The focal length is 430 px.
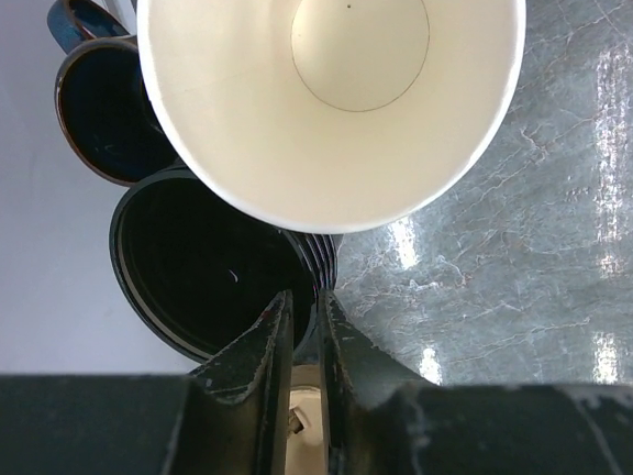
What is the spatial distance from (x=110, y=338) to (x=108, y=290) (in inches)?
1.28

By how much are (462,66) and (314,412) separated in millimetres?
268

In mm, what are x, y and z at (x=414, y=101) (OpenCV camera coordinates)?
(39, -54, 172)

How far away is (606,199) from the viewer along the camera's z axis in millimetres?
239

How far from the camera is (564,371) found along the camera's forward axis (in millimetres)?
292

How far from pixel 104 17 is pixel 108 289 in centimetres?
17.7

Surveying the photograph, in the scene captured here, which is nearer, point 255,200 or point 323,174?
point 255,200

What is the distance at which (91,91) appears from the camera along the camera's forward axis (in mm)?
192

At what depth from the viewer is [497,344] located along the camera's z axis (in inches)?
11.54

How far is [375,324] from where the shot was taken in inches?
12.00

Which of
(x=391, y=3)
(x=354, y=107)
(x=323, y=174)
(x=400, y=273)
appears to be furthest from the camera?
(x=400, y=273)

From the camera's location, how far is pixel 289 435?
1.060ft

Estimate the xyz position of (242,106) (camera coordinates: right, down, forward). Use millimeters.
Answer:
(-24, -43, 140)

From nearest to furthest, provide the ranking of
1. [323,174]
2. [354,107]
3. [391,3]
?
[323,174]
[391,3]
[354,107]

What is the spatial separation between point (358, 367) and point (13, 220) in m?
0.238

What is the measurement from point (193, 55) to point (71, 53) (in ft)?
0.294

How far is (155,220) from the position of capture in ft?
0.571

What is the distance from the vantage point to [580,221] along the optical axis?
24.7 cm

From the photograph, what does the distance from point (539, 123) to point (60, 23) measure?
23.3 centimetres

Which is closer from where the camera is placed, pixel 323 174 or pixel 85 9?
pixel 323 174

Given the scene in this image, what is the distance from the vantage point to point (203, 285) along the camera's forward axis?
0.629ft

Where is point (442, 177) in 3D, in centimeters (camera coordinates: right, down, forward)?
(3.1, -1.5, 10.7)

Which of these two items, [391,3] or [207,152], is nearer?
[207,152]
